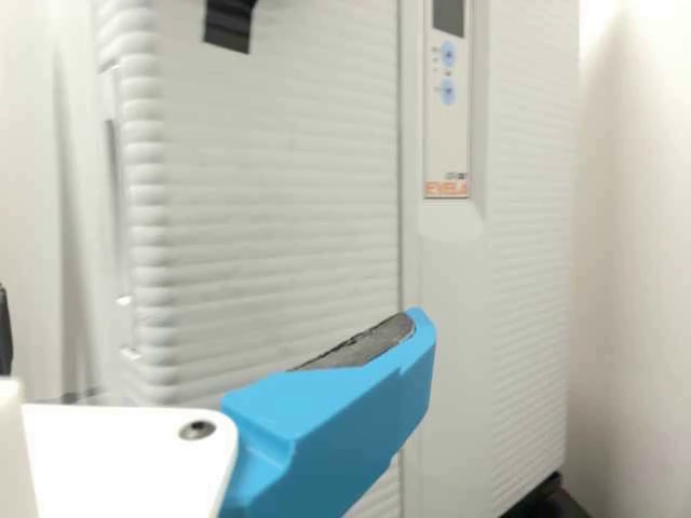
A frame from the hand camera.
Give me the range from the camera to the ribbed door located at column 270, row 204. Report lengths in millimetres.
143

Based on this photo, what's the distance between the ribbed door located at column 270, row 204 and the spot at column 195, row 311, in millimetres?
38

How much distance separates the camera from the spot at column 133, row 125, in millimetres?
125

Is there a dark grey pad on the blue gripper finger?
Yes, there is.

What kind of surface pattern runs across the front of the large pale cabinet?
Horizontal raised ridges

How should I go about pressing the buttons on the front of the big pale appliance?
Press one button at a time, lightly, with a fingertip rather than anything hard or sharp.

